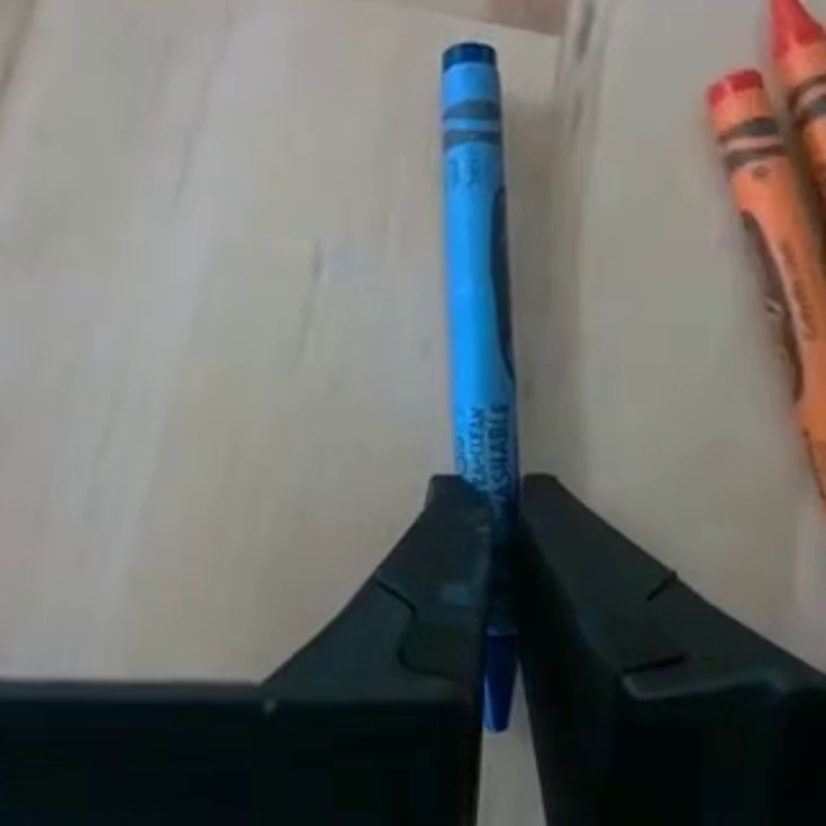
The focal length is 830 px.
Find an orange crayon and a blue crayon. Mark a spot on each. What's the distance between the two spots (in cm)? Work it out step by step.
Orange crayon: at (811, 345), depth ~ 11.3 cm
Blue crayon: at (475, 165), depth ~ 11.1 cm
Offset across the image ~ 5.2 cm
Depth offset = 11.3 - 11.1 = 0.2 cm
Straight-line distance = sqrt(offset across the image**2 + depth offset**2) = sqrt(5.2**2 + 0.2**2) = 5.2 cm
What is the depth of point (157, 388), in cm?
11.5
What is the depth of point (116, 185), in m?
0.12
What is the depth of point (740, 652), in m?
0.06
